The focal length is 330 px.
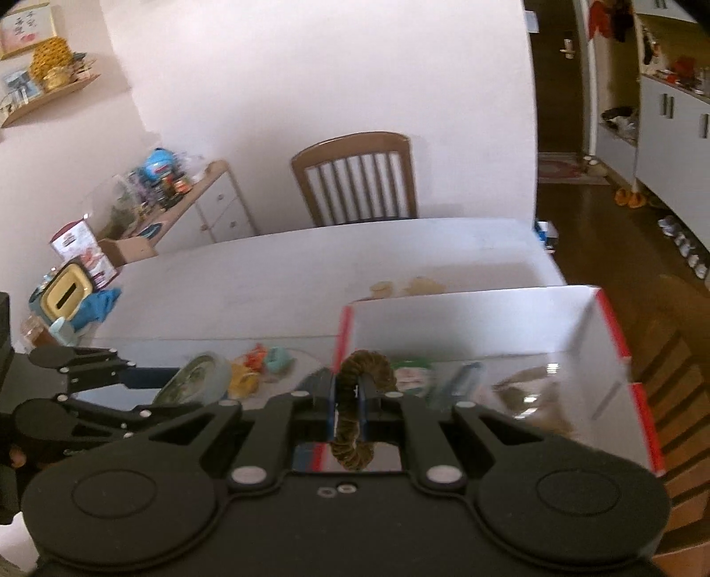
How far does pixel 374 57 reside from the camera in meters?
0.929

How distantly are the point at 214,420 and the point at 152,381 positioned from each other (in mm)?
199

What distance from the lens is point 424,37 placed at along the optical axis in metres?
0.846

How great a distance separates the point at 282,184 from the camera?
4.399ft

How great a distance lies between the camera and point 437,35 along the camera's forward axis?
83.2cm

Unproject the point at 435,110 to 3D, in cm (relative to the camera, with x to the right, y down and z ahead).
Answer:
(32.5, -71.8, 104.3)

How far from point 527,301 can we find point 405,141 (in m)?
0.930

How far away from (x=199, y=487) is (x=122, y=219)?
128.0 cm

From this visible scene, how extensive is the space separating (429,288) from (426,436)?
0.419 metres

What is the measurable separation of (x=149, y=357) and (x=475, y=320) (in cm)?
55.9

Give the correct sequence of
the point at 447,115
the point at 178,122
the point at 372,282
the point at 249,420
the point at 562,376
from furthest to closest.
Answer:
the point at 178,122
the point at 447,115
the point at 372,282
the point at 562,376
the point at 249,420

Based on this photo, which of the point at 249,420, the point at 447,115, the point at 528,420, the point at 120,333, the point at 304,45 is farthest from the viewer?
the point at 447,115

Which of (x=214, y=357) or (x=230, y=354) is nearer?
(x=214, y=357)

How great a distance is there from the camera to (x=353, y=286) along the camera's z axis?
1.772 ft

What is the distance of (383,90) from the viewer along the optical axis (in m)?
1.017

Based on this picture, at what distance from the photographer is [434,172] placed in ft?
4.019

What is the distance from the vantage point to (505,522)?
0.041 m

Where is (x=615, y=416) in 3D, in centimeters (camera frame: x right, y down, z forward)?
(25.5, 10.7, 22.5)

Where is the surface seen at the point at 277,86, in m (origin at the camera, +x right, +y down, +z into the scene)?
(-0.268, -0.825, 1.036)

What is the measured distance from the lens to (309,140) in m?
1.193

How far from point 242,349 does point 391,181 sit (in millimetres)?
943

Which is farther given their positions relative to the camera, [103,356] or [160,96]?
[160,96]

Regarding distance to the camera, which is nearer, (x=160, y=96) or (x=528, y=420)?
(x=528, y=420)
